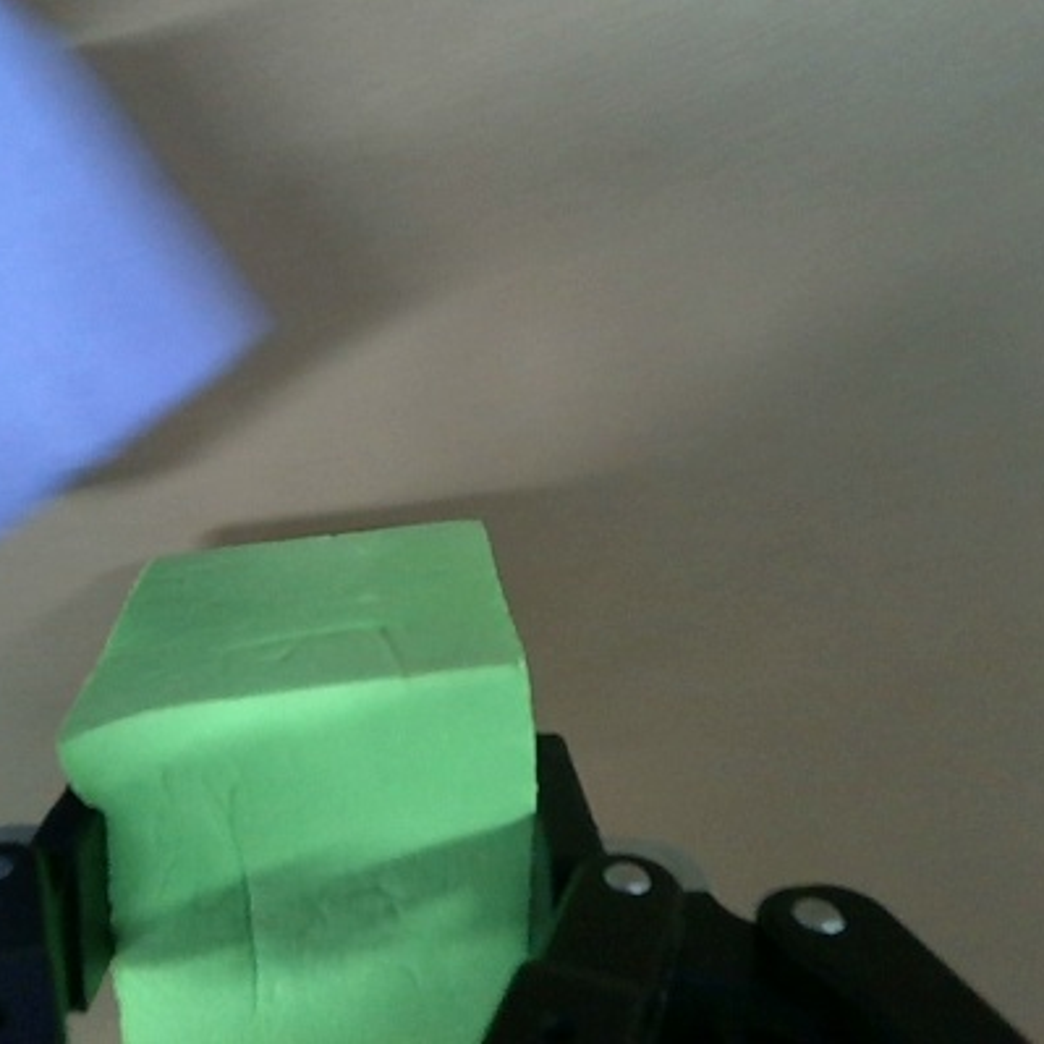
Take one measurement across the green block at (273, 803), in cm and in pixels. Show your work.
True size ≈ 5.3 cm
Opposite edges: (108, 823), (532, 774)
Size in pixels = √((532 - 108)² + (823 - 774)²) = 427 px
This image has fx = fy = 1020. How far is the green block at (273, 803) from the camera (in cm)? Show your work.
Distance = focal length · true size / size in pixels = 1020 · 5.3 / 427 = 12.7 cm
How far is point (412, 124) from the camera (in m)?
0.185
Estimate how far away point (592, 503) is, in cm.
20.2
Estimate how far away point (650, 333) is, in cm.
19.6
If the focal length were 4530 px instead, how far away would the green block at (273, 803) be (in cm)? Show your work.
Distance = focal length · true size / size in pixels = 4530 · 5.3 / 427 = 56.2 cm
